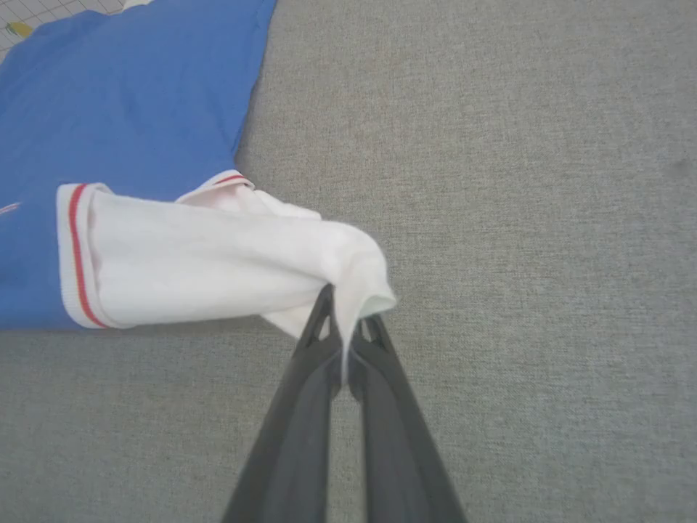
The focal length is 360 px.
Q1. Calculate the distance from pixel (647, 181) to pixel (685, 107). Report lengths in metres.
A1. The direct distance between pixel (647, 181) and pixel (685, 107) works out to 0.05 m.

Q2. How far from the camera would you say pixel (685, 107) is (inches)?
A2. Pixel (685, 107) has a depth from the camera of 7 in.

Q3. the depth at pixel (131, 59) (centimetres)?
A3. In this image, the depth of pixel (131, 59) is roughly 30 cm.

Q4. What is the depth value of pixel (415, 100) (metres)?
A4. From the viewpoint of this photo, pixel (415, 100) is 0.21 m away.

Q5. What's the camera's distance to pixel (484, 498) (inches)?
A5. The camera sees pixel (484, 498) at a depth of 5 in.

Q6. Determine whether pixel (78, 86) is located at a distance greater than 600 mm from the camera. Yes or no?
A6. no

